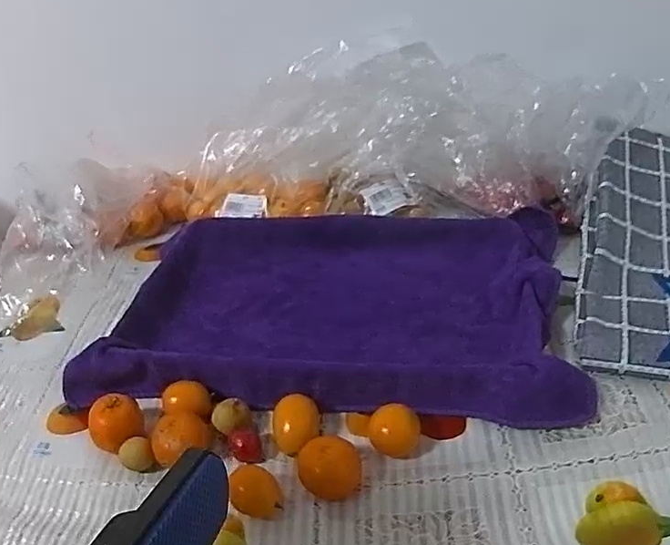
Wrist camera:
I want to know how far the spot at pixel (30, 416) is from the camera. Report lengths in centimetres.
41.0
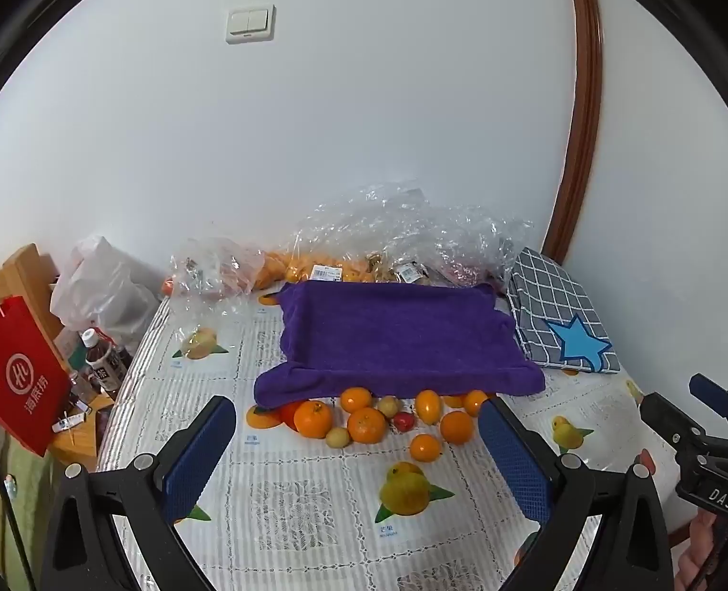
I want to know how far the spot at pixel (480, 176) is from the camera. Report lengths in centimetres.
61.3
